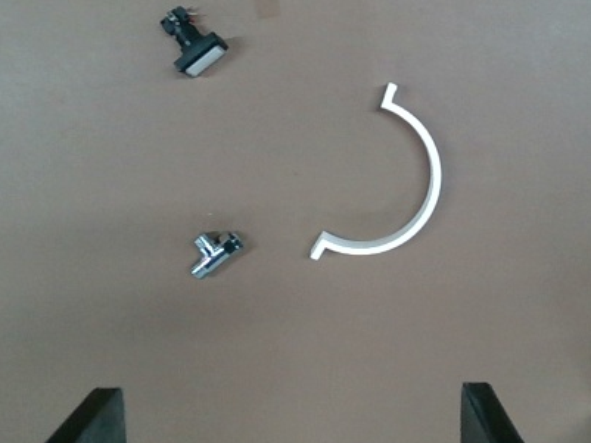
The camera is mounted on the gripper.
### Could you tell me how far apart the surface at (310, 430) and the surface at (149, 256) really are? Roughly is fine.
26 centimeters

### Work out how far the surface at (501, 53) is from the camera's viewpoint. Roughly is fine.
55 centimeters

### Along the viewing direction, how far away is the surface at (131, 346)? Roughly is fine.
65 centimeters

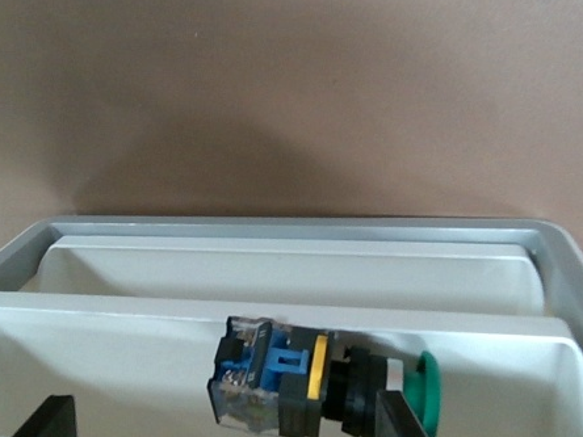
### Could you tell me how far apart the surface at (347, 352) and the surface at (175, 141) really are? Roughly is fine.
14 centimeters

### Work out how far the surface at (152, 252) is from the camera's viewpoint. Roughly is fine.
27 centimeters

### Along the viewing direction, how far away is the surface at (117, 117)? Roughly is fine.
26 centimeters

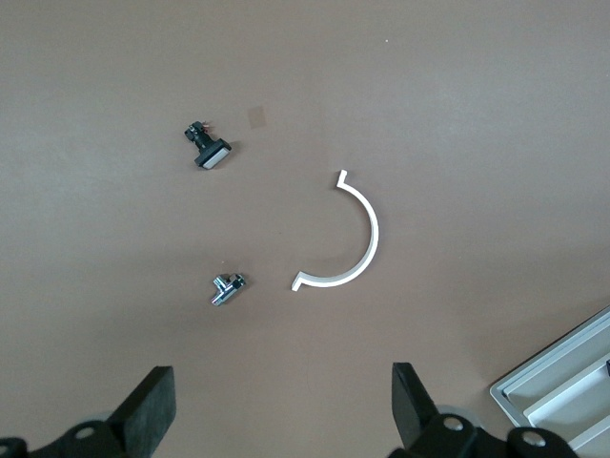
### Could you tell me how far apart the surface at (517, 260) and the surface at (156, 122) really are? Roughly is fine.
59 centimeters

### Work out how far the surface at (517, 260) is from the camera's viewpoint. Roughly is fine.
57 centimeters

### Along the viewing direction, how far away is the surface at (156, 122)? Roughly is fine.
54 centimeters

